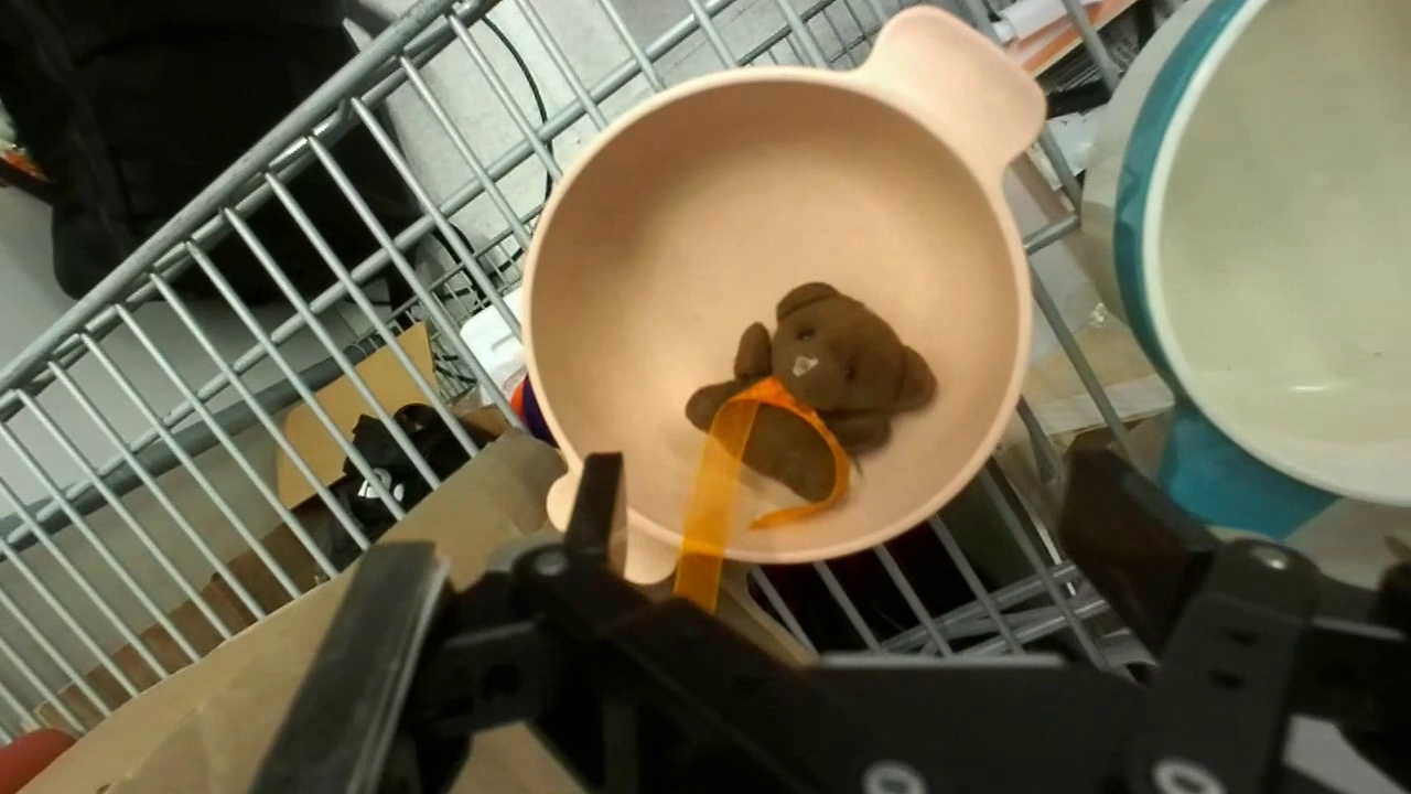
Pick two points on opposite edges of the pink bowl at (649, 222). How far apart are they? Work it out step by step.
Physical span ≈ 11.4 cm
Edge pixels: (525, 341), (1025, 257)
Apparent span = √((1025 − 525)² + (341 − 257)²) = 507 px
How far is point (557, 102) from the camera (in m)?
0.935
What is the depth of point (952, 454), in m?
0.184
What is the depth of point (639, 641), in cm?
9.0
